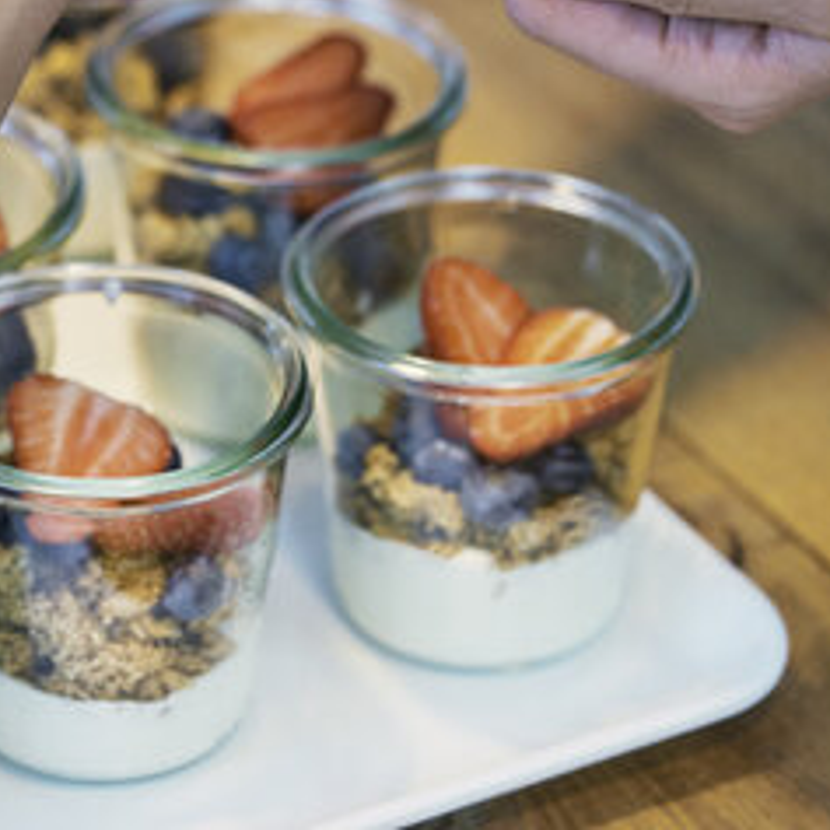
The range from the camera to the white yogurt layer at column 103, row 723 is 79.4 centimeters.
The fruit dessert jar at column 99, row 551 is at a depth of 78.2 centimeters.
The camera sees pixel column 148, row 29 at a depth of 95.8 centimeters.
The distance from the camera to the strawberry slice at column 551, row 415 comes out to 81.1 centimeters.
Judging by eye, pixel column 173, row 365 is 83.6 centimeters from the camera.
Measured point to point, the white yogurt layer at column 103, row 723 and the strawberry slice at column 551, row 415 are 11.5 centimeters apart.
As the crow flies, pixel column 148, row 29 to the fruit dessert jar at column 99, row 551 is 21.2 centimeters.
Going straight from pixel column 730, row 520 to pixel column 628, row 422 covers 7.2 centimeters.
